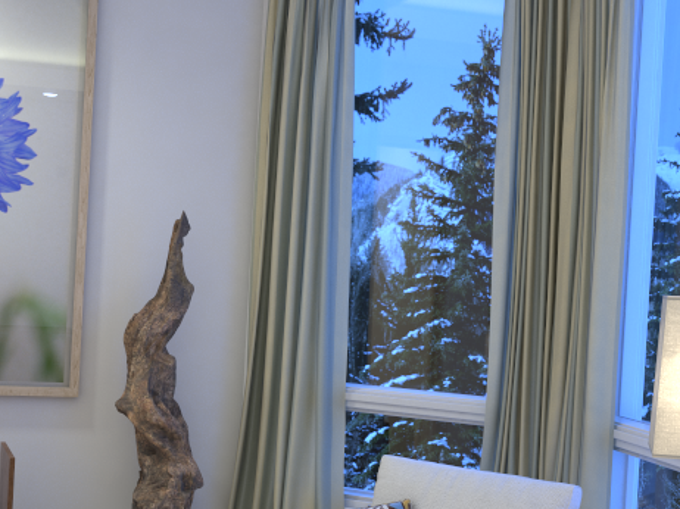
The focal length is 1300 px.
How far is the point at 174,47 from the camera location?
463 centimetres

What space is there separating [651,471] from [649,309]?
0.48 meters

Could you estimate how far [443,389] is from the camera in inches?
172

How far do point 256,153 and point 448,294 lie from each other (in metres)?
0.86

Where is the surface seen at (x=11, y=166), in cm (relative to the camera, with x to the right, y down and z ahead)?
(-111, -29, 449)

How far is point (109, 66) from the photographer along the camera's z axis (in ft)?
15.0

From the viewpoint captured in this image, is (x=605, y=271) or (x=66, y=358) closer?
(x=605, y=271)

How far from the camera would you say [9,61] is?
4.49m

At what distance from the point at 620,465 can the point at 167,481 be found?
153 cm

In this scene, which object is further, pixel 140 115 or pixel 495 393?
pixel 140 115

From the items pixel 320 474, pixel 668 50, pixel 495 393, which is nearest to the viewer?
pixel 668 50

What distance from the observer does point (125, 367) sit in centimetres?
459

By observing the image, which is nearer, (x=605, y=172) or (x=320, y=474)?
(x=605, y=172)

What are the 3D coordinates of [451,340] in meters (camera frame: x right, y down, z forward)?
(0.38, 0.29, 4.37)

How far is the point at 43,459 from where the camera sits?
178 inches

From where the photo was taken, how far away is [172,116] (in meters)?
4.63

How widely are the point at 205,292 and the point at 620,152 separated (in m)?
1.63

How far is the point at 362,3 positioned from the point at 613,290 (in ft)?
4.83

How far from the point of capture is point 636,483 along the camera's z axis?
143 inches

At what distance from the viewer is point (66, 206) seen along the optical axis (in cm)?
453

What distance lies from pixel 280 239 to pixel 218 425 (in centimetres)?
71

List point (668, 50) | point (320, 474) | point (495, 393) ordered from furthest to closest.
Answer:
point (320, 474)
point (495, 393)
point (668, 50)

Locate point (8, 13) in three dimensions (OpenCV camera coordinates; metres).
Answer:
(-1.11, -0.81, 4.48)
